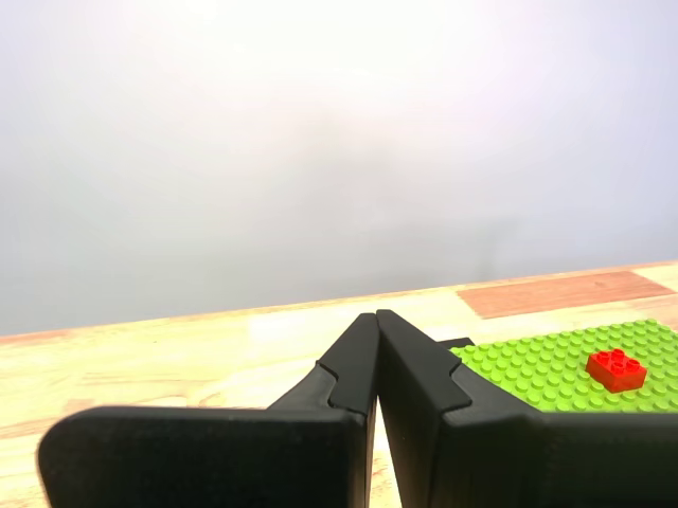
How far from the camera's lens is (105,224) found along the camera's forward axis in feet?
3.045

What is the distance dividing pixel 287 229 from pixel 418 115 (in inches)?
16.43

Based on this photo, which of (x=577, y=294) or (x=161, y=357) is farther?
(x=577, y=294)

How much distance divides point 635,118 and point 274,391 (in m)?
1.242

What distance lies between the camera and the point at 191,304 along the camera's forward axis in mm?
1030

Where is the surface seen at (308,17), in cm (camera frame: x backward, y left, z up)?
(-87.9, 5.8, 50.1)

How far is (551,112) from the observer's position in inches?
41.82

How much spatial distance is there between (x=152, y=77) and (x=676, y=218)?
58.89 inches

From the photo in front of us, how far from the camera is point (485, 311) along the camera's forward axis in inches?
19.63

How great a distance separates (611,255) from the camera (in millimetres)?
1256

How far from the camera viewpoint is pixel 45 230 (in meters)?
0.907

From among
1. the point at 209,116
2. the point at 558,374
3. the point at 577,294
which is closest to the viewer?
the point at 558,374

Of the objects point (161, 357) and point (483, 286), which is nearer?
point (161, 357)

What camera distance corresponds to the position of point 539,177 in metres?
1.119

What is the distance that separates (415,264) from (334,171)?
0.339 m

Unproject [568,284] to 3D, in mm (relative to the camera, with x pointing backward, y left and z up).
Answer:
(-567, -318, -43)

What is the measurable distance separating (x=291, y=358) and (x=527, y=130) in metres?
0.940

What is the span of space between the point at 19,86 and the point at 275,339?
785mm

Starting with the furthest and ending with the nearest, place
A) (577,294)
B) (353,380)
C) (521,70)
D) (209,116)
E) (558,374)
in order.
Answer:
(521,70) > (209,116) > (577,294) > (558,374) > (353,380)

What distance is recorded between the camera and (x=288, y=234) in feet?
3.365

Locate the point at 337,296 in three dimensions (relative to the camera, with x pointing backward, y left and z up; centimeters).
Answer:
(-111.1, -0.4, -11.6)

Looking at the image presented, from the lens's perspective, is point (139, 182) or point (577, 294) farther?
point (139, 182)

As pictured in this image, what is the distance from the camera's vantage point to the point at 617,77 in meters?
1.068
